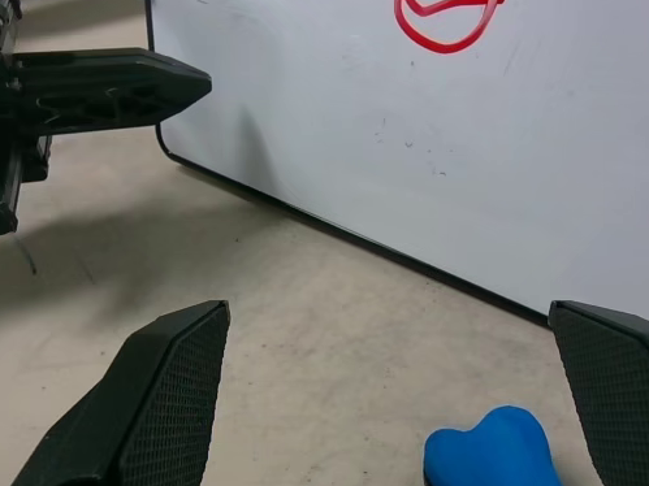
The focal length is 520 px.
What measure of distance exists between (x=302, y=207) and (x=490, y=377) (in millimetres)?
125

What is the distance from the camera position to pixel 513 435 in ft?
0.483

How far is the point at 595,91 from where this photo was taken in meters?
0.161

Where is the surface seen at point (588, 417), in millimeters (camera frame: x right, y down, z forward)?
(46, 31, 87)

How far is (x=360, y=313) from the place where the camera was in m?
0.215

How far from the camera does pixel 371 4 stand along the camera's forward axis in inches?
7.80

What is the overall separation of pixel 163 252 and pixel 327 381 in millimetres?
109

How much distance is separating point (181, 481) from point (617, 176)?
159 mm

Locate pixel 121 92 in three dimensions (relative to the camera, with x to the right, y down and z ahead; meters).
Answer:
(-0.081, -0.060, 0.209)

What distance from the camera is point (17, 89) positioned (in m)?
0.188

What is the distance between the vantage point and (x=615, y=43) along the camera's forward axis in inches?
6.03

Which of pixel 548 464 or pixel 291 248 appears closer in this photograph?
pixel 548 464

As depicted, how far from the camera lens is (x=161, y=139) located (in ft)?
1.047

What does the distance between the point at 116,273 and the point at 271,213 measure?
8.1 cm

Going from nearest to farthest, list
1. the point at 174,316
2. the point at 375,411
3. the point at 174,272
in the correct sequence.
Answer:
1. the point at 174,316
2. the point at 375,411
3. the point at 174,272

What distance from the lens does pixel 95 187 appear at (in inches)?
11.81

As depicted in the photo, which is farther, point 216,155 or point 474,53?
point 216,155

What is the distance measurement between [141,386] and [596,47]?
16.1 centimetres

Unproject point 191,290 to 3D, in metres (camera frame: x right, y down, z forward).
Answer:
(-0.059, 0.021, 0.229)

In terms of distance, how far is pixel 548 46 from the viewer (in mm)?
165

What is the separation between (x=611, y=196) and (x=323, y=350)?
0.117 metres

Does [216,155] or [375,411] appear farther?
[216,155]

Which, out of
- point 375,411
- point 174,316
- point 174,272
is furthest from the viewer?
point 174,272
